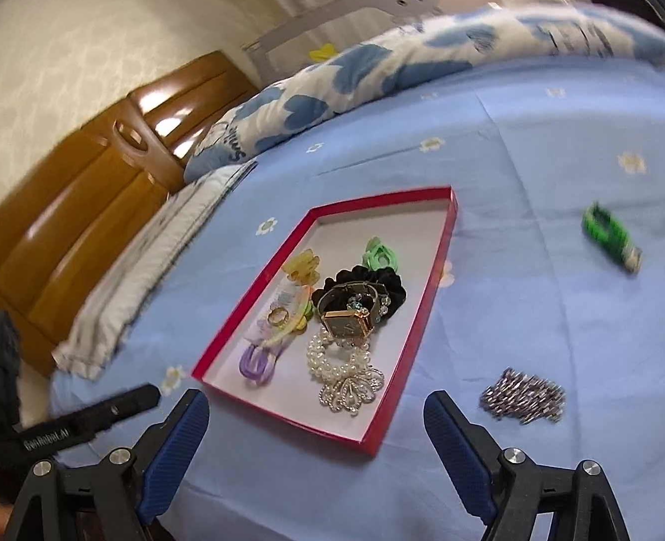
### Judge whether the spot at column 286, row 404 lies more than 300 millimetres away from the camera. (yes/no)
no

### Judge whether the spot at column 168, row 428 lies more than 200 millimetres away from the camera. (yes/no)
no

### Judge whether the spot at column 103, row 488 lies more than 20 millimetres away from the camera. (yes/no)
yes

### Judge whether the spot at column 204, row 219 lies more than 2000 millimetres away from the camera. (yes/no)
no

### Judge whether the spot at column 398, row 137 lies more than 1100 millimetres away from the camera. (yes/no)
no

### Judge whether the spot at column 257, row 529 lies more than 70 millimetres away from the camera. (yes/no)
yes

